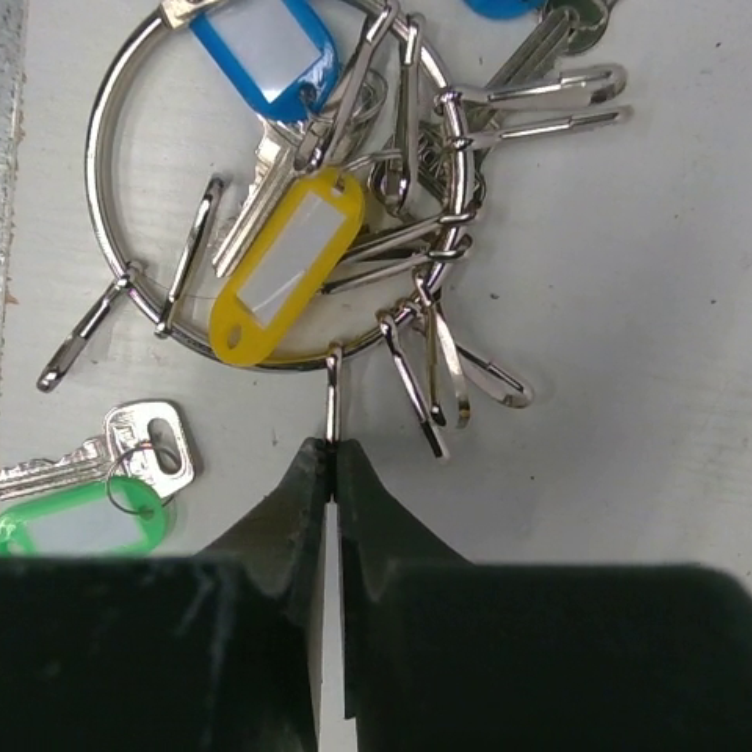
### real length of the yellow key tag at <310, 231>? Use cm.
Approximately 4.8 cm.

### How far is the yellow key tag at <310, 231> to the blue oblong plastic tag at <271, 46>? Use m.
Approximately 0.041 m.

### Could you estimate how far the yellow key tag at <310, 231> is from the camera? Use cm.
Approximately 12.5 cm.

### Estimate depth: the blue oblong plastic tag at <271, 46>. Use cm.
Approximately 12.8 cm.

